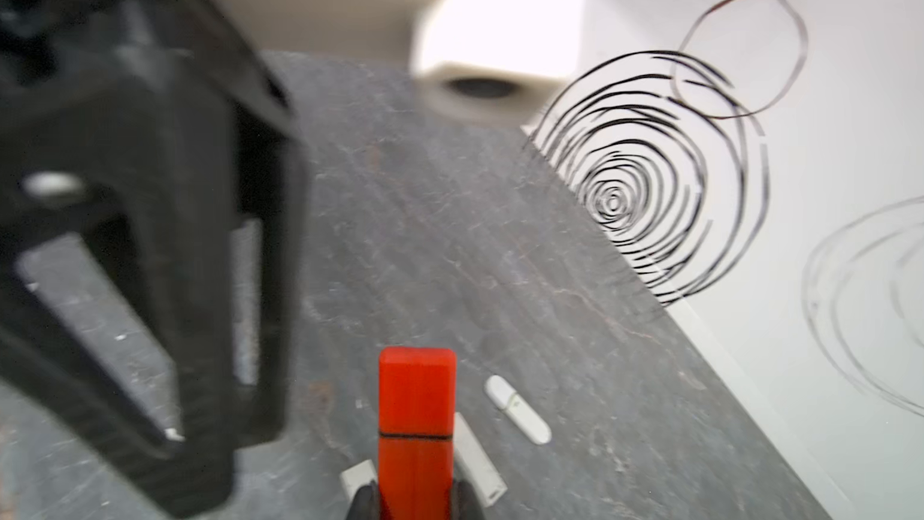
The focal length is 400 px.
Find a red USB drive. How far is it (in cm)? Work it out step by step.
Pixel: (418, 371)
Edge pixels: (378, 468), (452, 471)
Size in pixels = sqrt((452 - 378)^2 + (471 - 468)^2) = 74 px
Physical size ≈ 1.6 cm
Distance = focal length * physical size / size in pixels = 400 * 1.6 / 74 = 8.6 cm
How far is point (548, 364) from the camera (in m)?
0.358
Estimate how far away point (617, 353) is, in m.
0.407
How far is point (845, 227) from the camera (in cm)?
40.1
